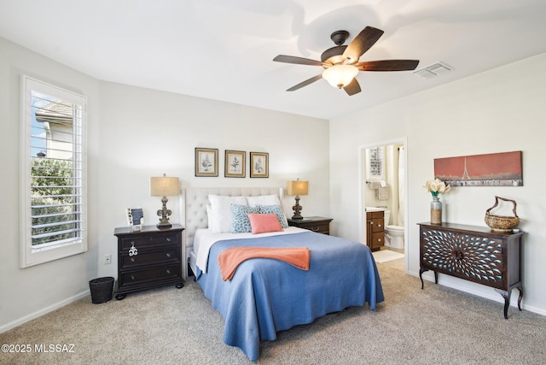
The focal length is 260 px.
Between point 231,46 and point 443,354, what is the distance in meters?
3.30

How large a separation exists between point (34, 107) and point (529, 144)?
210 inches

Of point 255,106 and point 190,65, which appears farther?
point 255,106

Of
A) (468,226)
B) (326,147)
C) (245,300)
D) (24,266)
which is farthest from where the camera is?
(326,147)

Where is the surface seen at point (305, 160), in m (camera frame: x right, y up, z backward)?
(0.66, 0.44, -5.29)

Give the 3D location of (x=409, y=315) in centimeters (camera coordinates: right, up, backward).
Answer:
(142, -139, -275)

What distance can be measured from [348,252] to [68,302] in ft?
10.6

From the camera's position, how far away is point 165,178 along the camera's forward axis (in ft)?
11.8

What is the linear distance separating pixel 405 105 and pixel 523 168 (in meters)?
1.73

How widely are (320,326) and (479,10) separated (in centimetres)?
303

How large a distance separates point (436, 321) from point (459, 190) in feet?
5.75

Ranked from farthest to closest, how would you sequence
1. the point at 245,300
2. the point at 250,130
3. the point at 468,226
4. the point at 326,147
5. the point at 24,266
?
the point at 326,147
the point at 250,130
the point at 468,226
the point at 24,266
the point at 245,300

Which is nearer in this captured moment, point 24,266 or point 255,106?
point 24,266

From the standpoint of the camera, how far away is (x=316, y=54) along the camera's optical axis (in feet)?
9.21

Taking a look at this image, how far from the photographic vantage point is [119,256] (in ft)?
10.4

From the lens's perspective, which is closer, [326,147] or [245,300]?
[245,300]

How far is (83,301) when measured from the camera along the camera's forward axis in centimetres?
313

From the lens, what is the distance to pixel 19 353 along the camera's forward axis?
216 centimetres

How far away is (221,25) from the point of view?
7.52ft

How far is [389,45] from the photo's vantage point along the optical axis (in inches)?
103

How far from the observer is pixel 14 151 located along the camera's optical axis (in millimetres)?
2598

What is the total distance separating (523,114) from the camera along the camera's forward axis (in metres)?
2.96

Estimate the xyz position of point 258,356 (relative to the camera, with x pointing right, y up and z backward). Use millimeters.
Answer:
(-110, -1363, -2072)
